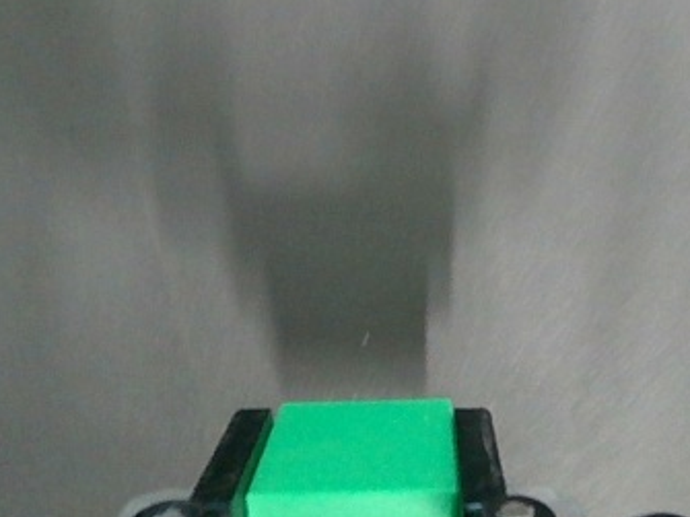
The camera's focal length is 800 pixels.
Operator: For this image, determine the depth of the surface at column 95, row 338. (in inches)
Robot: 7.9 inches
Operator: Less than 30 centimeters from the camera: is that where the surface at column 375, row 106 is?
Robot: Yes
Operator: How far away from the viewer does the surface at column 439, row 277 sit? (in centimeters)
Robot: 18.6 centimeters
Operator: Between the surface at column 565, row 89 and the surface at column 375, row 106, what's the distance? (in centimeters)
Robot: 4.1 centimeters
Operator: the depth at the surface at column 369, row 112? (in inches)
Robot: 6.9 inches
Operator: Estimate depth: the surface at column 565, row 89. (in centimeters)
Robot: 16.8 centimeters
